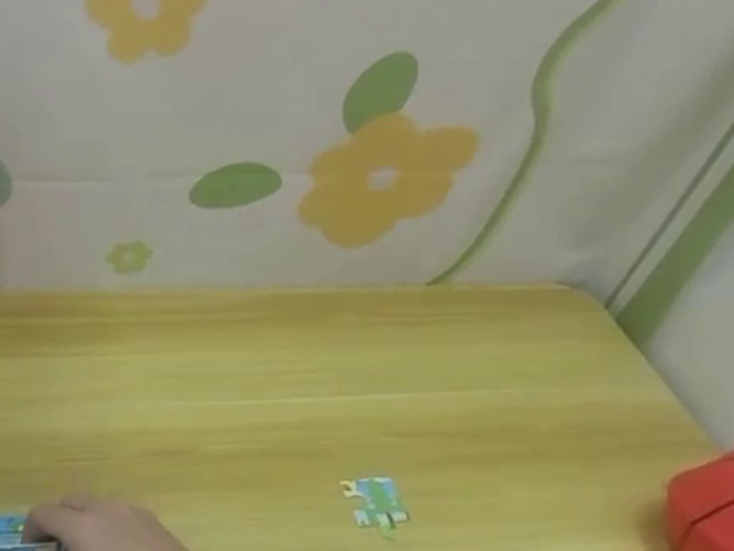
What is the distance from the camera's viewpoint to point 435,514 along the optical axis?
59.3 cm

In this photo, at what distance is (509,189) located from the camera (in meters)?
0.769

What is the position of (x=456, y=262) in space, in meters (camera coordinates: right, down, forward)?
(0.084, -0.012, 0.825)

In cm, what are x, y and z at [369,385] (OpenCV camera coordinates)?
(0.4, 10.5, 68.2)

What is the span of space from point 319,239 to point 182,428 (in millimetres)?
247

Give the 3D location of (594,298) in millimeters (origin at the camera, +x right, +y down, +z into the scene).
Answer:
(225, 30, 895)

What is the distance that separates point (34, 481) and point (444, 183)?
1.499 feet

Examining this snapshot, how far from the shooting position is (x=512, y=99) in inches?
27.28

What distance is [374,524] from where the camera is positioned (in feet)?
1.859

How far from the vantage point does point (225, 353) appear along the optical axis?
2.124ft

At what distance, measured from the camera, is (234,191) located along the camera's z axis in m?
0.654

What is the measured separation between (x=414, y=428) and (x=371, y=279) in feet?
0.638

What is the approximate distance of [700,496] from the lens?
588 mm

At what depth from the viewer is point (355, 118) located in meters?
0.649

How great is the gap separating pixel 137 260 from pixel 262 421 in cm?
19.6

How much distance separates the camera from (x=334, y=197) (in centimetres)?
70.0
